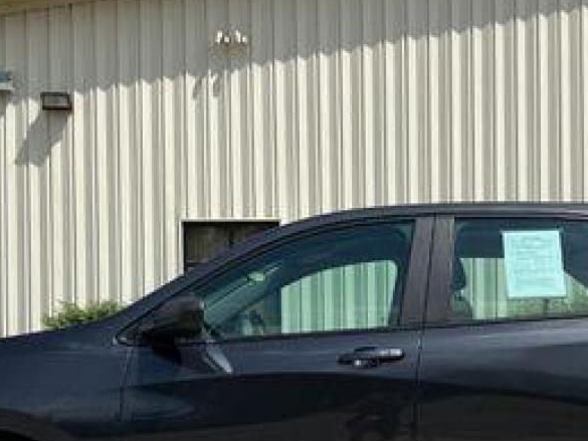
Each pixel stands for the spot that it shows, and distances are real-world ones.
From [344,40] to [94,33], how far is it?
2990 millimetres

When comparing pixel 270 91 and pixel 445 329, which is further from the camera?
pixel 270 91

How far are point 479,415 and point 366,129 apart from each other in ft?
33.5

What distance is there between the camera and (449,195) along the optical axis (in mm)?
14424

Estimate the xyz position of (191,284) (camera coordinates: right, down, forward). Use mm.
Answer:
(-409, 259, 4837)

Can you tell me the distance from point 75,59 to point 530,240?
10.8 metres

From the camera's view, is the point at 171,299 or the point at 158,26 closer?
the point at 171,299

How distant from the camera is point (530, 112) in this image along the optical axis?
1450cm

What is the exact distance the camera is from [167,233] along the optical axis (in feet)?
47.9

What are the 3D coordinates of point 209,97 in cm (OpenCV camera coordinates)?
(-100, -145, 1471)

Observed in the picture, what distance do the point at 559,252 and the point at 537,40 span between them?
10.2m

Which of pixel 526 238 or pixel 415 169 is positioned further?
pixel 415 169

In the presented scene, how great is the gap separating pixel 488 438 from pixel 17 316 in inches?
429

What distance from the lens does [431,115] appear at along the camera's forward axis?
14.5m

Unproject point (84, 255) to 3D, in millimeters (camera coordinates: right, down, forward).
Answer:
(-2502, 434, 14635)

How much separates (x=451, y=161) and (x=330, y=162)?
4.80 ft

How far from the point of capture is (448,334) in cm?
464

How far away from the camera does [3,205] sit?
14.8 meters

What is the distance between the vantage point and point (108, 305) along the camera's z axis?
1417 centimetres

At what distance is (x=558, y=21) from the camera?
1459cm

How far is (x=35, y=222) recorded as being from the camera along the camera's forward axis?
48.2 ft
